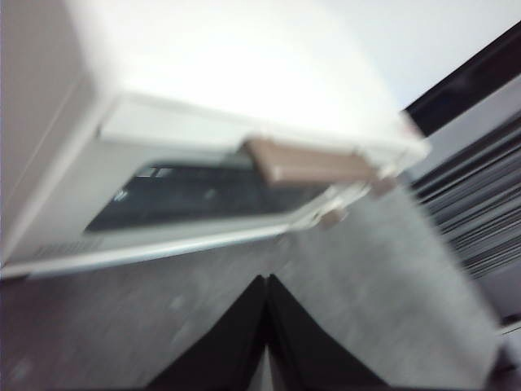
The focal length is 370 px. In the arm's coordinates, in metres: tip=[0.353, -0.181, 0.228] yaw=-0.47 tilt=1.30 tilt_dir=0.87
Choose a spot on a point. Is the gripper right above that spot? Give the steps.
Point: at (268, 281)
Spot straight below the gripper: below the image
Gap right in the image ~ -0.006 m
Gap up in the image ~ -0.005 m (measured parallel to the ground, though from here the point appears above the landing spot)
Image right, in the arm's axes = (cos(yaw), sin(yaw)) = (cos(-0.47), sin(-0.47)) = (0.892, -0.453)
Image up, in the arm's axes = (-sin(yaw), cos(yaw)) = (0.453, 0.892)
Move = gap right * image right + gap up * image up = -0.006 * (0.892, -0.453) + (-0.005) * (0.453, 0.892) = (-0.008, -0.002) m
New position = tip + move = (0.353, -0.181) + (-0.008, -0.002) = (0.345, -0.183) m
Length of the move = sqrt((-0.008)**2 + (-0.002)**2) = 0.008 m
Lined up (within 0.02 m)? 0.008 < 0.02, so yes
